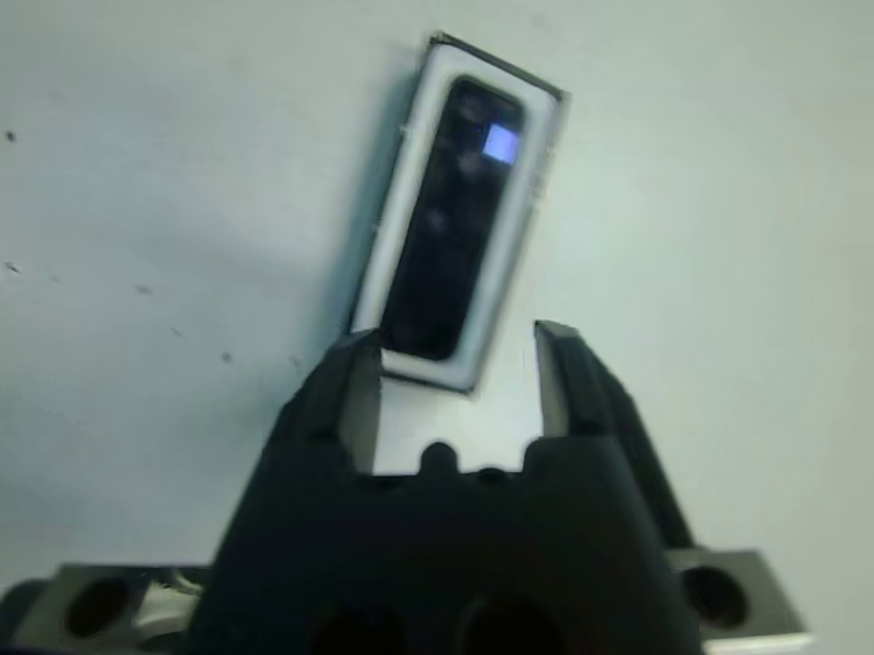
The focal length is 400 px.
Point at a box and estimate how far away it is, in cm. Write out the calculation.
Position in the image: (527, 206)
Edges: (403, 379), (502, 60)
Span in pixels = sqrt((502 - 403)^2 + (379 - 60)^2) = 334 px
Actual span: about 10.3 cm
Distance = focal length * actual span / span in pixels = 400 * 10.3 / 334 = 12.3 cm
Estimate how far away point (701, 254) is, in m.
0.177
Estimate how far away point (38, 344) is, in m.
0.119
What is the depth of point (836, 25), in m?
0.182
